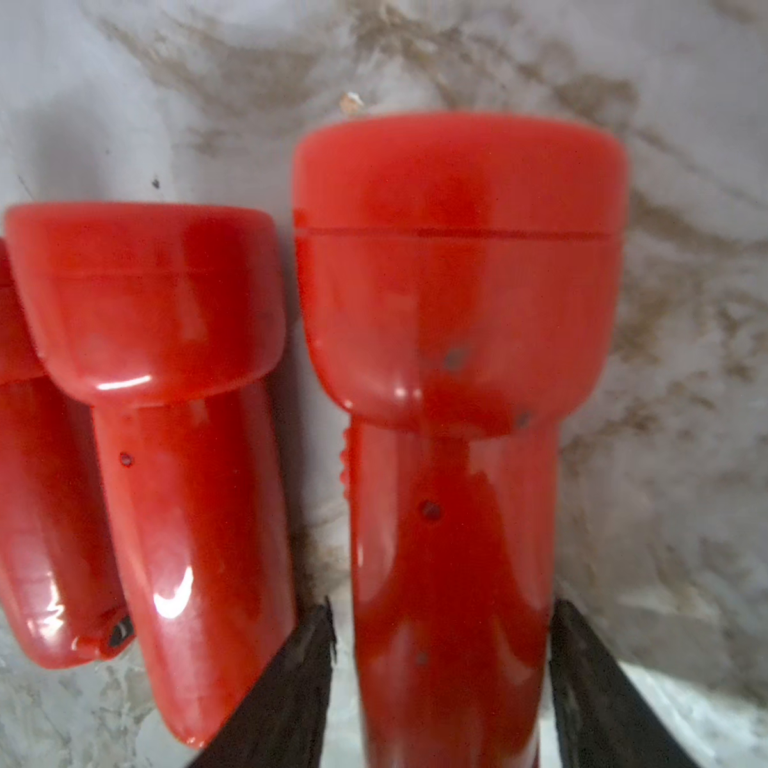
<question>In the wrist view, how should the gripper be shifted to sit in line with the red flashlight at (148,286)?</question>
<answer>Left 50 millimetres, up 69 millimetres</answer>
<question>How far must you still advance to be level with the red flashlight at (148,286)?</question>
<answer>9 millimetres</answer>
